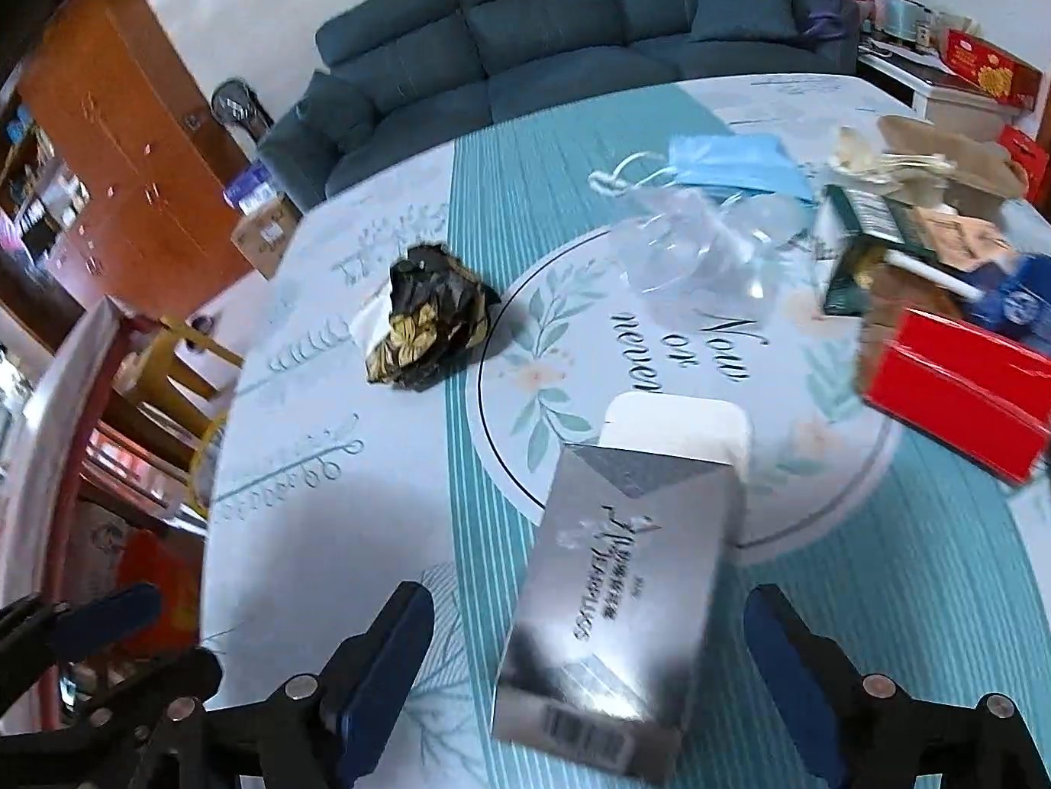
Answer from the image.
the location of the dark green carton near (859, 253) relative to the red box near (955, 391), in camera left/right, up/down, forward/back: 2.9 centimeters to the left, 6.7 centimeters up and 2.4 centimeters forward
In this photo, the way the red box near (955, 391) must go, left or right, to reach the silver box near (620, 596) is left.
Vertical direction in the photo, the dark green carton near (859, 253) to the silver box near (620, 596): down.
